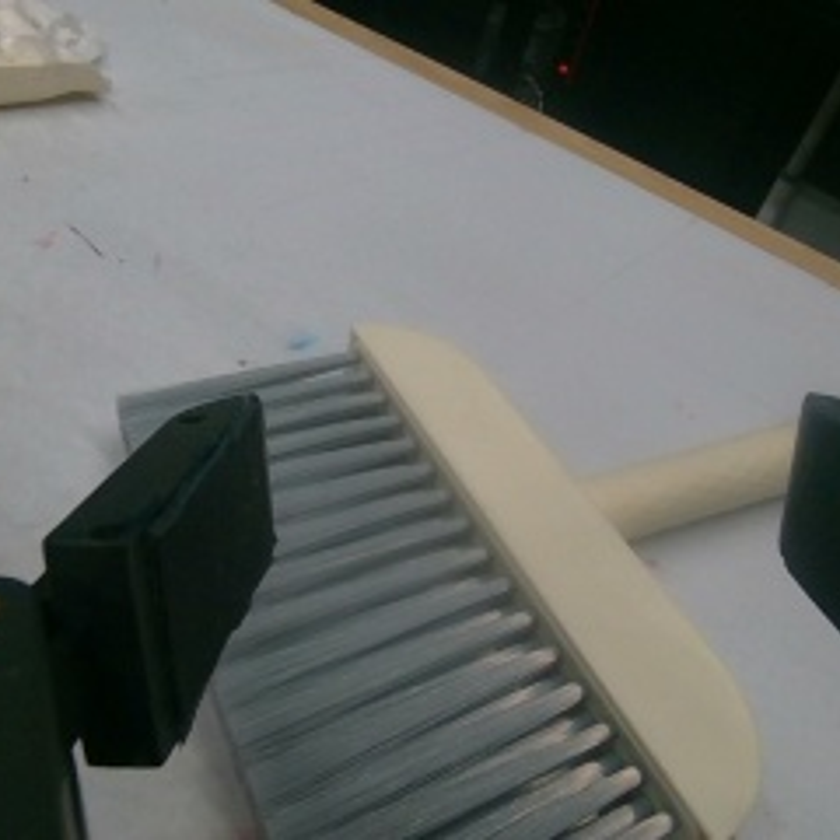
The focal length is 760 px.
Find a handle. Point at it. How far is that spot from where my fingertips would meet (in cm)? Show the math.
Where the fingertips would meet: pixel (527, 478), depth ~ 11.2 cm
Handle: pixel (722, 477), depth ~ 22.6 cm
Forward = object depth - fingertip depth = 22.6 - 11.2 = 11.4 cm
Right of the fingertips ~ 6.8 cm
Down from the fingertips ~ 0.8 cm
Total distance = sqrt(forward**2 + right**2 + down**2) = sqrt(11.4**2 + 6.8**2 + 0.8**2) = 13.3 cm
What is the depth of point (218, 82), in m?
0.398
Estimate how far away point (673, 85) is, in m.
1.655
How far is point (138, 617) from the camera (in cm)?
6.7
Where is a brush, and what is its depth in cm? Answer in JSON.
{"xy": [477, 691], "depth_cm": 15.4}
